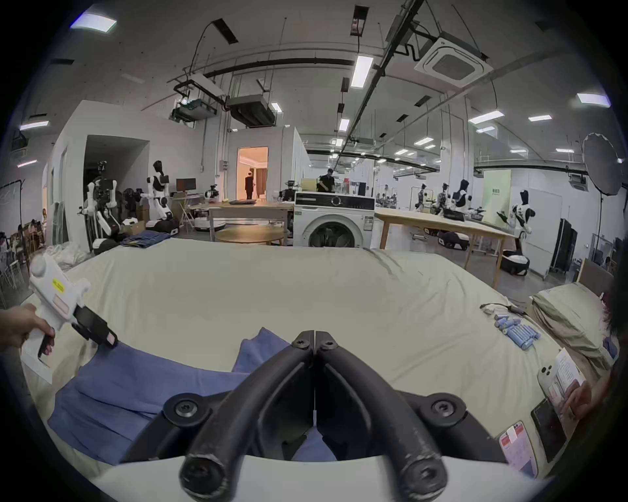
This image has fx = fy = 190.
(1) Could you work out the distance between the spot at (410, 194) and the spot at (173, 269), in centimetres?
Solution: 776.2 centimetres
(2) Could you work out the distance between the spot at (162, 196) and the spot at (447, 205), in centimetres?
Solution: 668.7 centimetres
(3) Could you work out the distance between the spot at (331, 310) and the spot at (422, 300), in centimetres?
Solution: 28.4 centimetres
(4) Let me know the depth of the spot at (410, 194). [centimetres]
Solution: 655.7 centimetres
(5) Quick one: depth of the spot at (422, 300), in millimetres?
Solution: 481 millimetres
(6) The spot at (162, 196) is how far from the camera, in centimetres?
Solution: 277.8 centimetres
